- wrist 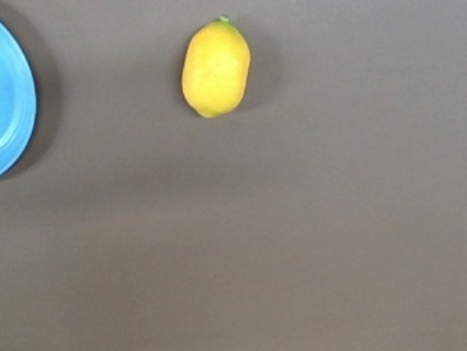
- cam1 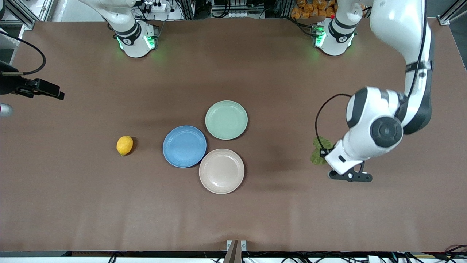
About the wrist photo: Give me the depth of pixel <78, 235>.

64.0 centimetres.

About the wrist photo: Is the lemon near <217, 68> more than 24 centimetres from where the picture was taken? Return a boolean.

True

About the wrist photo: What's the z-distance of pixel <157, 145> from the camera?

60.4 centimetres.

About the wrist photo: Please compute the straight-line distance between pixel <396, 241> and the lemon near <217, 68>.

27.4 centimetres.

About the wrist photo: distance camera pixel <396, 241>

62.5 centimetres.

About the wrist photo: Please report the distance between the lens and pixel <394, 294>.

64.5 centimetres.

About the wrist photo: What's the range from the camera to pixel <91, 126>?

60.0 centimetres.

